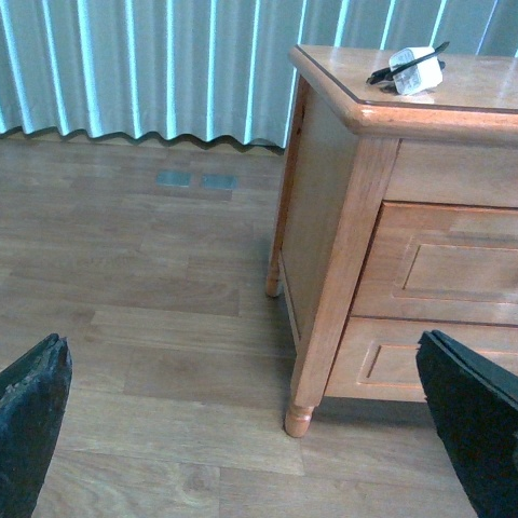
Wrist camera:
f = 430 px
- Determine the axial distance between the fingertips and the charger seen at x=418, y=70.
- approximately 33.8 cm
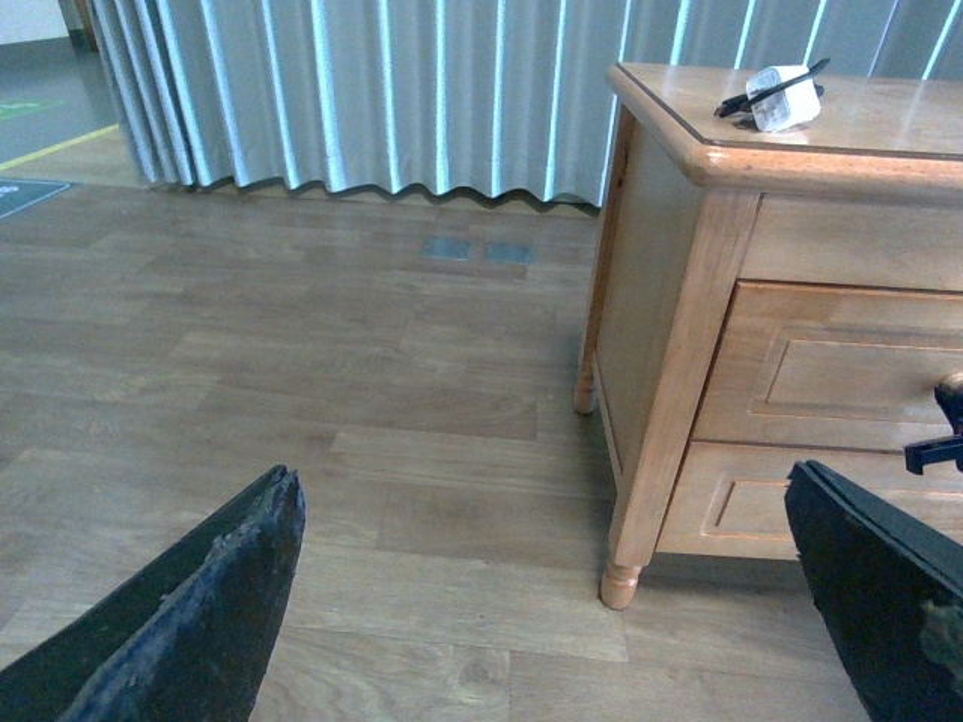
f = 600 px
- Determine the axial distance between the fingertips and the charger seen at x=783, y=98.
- approximately 33.9 cm
